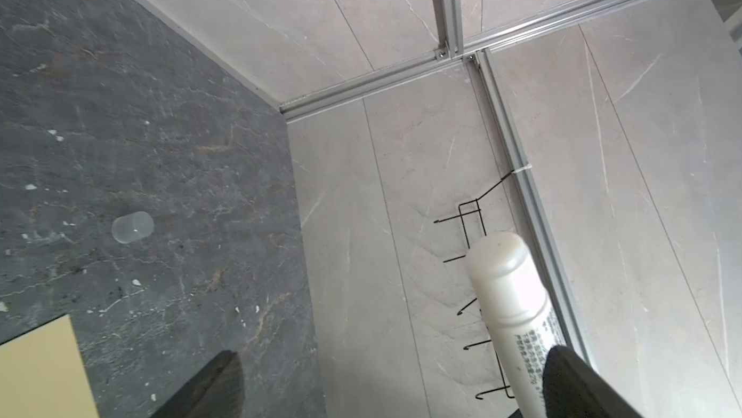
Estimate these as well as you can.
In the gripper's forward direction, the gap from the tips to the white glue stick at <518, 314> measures 2.5 cm.
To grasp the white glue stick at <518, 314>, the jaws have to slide right.
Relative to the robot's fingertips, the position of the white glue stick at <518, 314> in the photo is higher.
